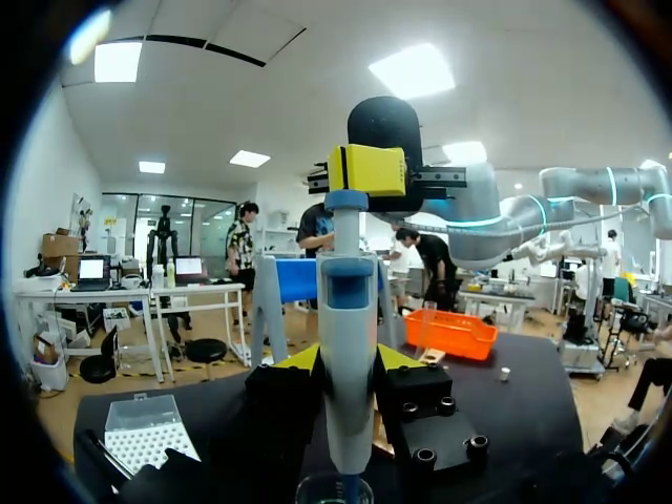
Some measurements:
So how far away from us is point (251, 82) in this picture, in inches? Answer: Point (251, 82) has a depth from the camera of 58.5 in.
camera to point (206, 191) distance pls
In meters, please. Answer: In this image, the depth of point (206, 191) is roughly 4.719 m.
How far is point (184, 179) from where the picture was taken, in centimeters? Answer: Seen from the camera, point (184, 179) lies at a depth of 385.1 cm.
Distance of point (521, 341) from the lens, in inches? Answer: Measured from the camera, point (521, 341) is 22.7 in away.
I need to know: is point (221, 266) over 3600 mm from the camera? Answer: Yep
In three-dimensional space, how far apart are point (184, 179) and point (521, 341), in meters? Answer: From point (184, 179) to point (521, 341) it is 5.876 m.
